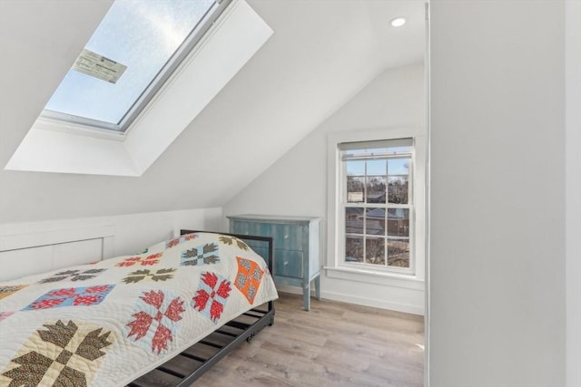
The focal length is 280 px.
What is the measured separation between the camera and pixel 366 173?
9.72 feet

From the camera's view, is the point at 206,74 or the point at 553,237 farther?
the point at 206,74

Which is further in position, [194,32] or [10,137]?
[194,32]

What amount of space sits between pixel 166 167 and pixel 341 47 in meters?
1.62

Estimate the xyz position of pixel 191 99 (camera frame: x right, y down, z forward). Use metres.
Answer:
(-0.67, -0.63, 1.85)

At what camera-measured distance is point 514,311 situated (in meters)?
0.30

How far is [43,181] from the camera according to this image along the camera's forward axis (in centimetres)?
161

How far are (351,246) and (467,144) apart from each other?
2.83 m

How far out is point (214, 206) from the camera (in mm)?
3486

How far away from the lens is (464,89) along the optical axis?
0.34 m

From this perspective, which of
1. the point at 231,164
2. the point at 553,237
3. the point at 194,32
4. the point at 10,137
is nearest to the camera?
the point at 553,237

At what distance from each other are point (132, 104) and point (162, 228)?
130 cm

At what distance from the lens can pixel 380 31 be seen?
81.6 inches

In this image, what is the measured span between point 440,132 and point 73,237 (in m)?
2.47

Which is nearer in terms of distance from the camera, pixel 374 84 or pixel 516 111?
pixel 516 111

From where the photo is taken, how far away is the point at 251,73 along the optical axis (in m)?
1.83

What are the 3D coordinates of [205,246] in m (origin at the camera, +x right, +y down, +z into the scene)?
(-0.66, 0.41, 2.15)

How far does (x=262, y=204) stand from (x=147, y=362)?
2.23 meters

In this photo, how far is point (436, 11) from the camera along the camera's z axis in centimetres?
40

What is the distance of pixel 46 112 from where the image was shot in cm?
159

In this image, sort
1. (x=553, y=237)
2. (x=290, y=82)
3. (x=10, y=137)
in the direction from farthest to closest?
(x=290, y=82)
(x=10, y=137)
(x=553, y=237)

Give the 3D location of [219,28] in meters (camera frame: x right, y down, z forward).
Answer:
(-0.44, -1.02, 1.70)

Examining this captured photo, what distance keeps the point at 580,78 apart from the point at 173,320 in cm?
169
